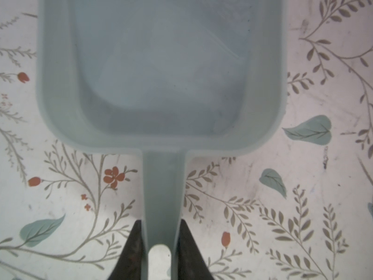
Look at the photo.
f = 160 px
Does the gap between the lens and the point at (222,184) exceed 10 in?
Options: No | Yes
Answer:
No
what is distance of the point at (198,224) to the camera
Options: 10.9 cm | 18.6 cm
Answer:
10.9 cm
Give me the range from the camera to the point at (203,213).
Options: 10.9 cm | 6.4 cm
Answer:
10.9 cm
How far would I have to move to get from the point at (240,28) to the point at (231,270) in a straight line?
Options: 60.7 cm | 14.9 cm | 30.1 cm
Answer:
14.9 cm
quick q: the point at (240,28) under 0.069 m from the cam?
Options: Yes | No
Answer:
No
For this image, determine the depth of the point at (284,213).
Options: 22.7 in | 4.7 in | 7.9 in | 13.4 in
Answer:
4.7 in
